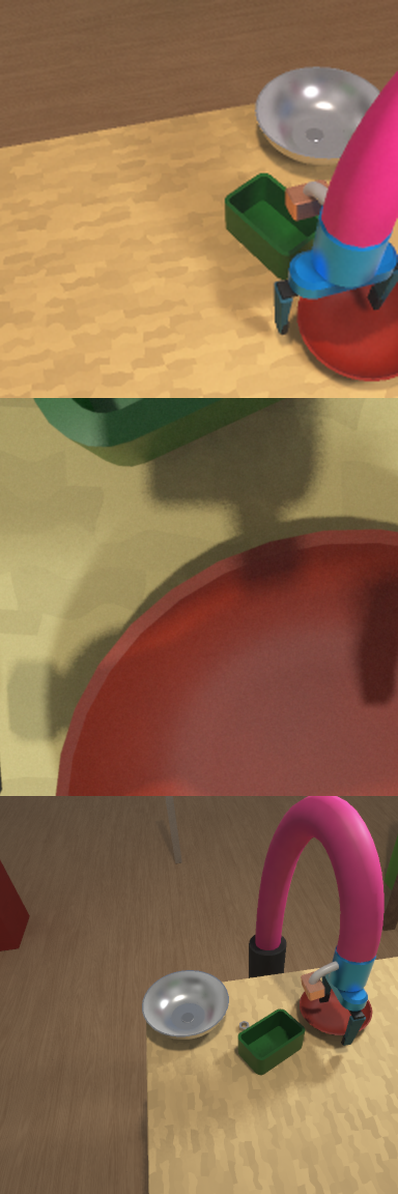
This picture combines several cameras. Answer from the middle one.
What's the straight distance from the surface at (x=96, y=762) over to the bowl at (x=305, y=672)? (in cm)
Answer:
That's roughly 6.2 centimetres.
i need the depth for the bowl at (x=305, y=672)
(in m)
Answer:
About 0.144 metres.
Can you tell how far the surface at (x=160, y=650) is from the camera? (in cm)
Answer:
Approximately 12.7 centimetres.
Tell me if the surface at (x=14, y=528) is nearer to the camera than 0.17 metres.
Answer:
yep
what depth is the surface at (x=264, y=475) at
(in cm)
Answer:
13.7 centimetres from the camera.
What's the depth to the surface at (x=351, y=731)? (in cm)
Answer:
Roughly 14.8 centimetres from the viewpoint.
